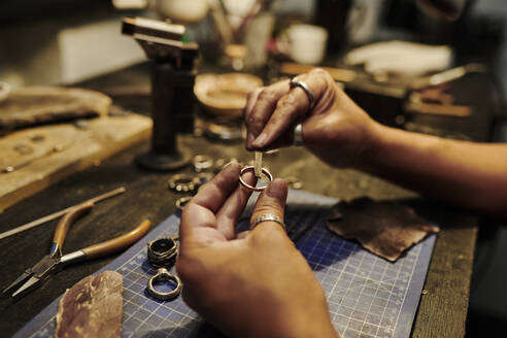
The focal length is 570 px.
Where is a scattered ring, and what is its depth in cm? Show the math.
Location: (168, 278)
Edge pixels: (148, 281), (181, 288)
Apparent size = sqrt((181 - 148)**2 + (288 - 281)**2) = 34 px
Physical size ~ 2.2 cm
Depth = focal length * physical size / apparent size = 570 * 2.2 / 34 = 36.9 cm
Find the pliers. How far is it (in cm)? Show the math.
Location: (77, 256)
Edge pixels: (3, 291), (148, 221)
Apparent size = sqrt((148 - 3)**2 + (291 - 221)**2) = 161 px
Physical size ~ 10.8 cm
Depth = focal length * physical size / apparent size = 570 * 10.8 / 161 = 38.2 cm
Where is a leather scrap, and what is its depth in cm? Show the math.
Location: (379, 226)
Edge pixels: (328, 216), (437, 232)
Apparent size = sqrt((437 - 328)**2 + (232 - 216)**2) = 110 px
Physical size ~ 8.7 cm
Depth = focal length * physical size / apparent size = 570 * 8.7 / 110 = 45.1 cm
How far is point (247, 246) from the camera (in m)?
0.33
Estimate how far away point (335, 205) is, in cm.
47.5
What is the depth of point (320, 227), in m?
0.45
